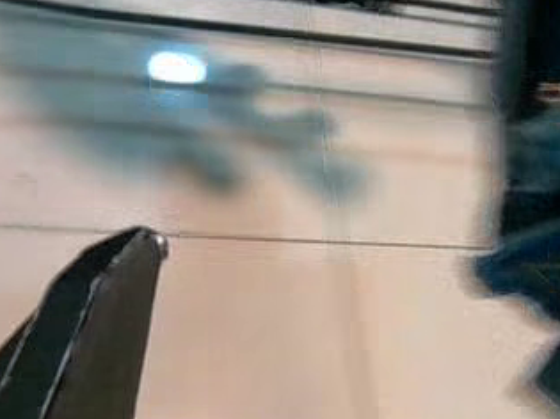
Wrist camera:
the point at 20,196 depth estimate ... 93.4 centimetres.
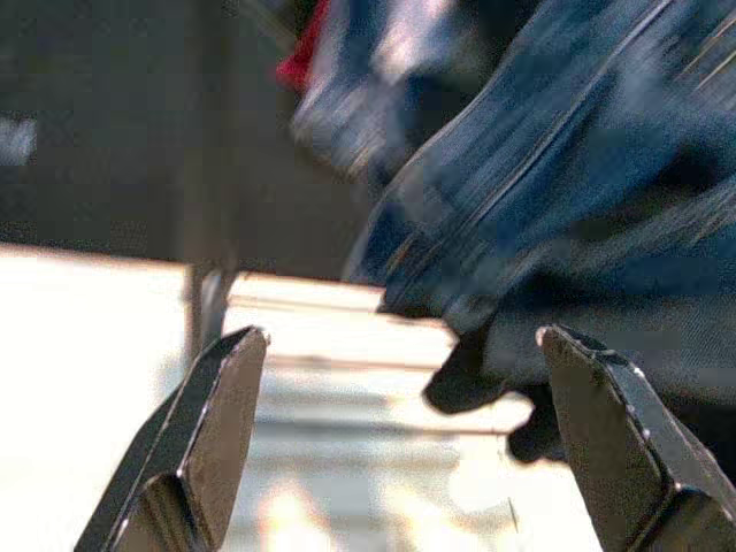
the point at 641,413 depth estimate ... 7.6 centimetres.
